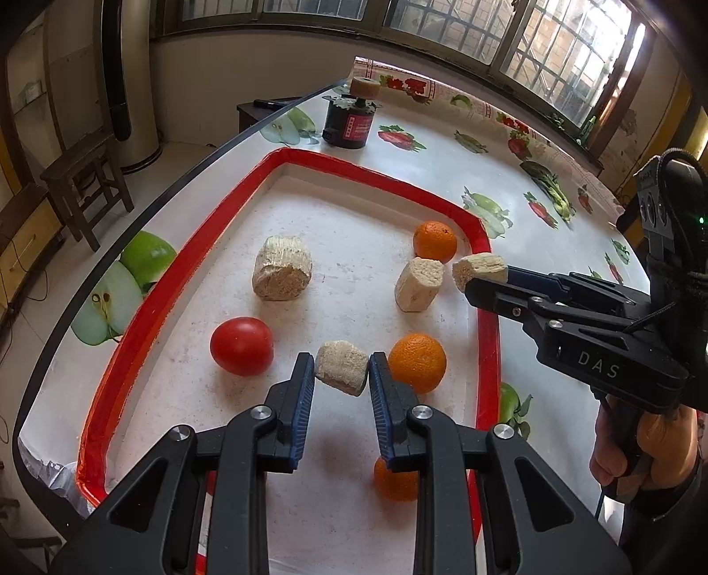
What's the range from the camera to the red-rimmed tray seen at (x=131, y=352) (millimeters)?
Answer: 111 millimeters
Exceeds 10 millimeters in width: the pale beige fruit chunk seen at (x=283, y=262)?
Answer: yes
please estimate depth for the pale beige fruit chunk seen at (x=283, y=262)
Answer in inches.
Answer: 6.0 inches
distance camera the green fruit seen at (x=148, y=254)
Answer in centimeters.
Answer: 15.4 centimeters
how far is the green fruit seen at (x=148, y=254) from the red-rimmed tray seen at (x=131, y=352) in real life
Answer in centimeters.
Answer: 7.5 centimeters
